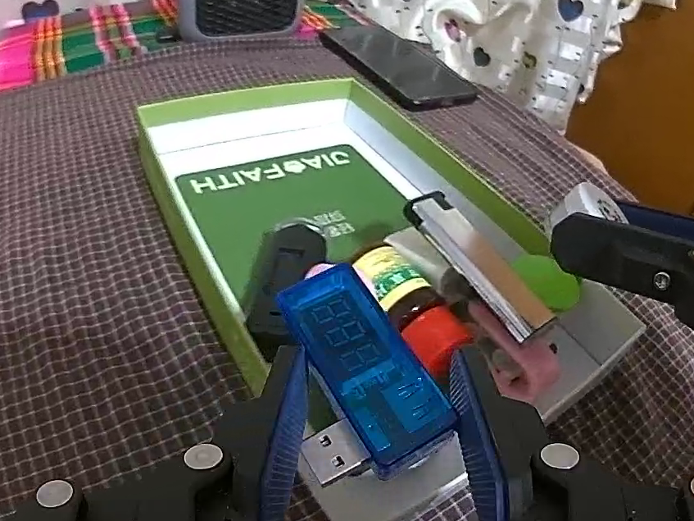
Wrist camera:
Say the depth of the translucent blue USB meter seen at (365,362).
Approx. 115 mm
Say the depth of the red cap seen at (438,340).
Approx. 183 mm
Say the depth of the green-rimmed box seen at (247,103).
Approx. 289 mm
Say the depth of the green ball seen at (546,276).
Approx. 212 mm
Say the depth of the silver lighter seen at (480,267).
Approx. 196 mm
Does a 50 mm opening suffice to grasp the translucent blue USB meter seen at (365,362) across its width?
Yes
